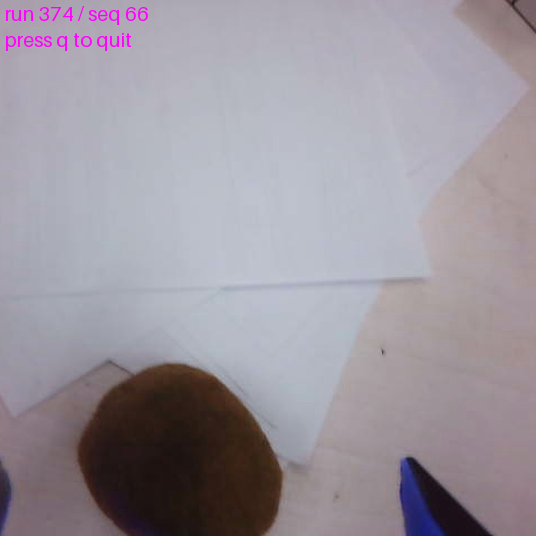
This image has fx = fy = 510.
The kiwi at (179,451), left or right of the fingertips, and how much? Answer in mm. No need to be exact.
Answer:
13 mm to the left, more or less.
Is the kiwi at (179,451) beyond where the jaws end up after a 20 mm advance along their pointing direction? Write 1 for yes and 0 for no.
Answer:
1
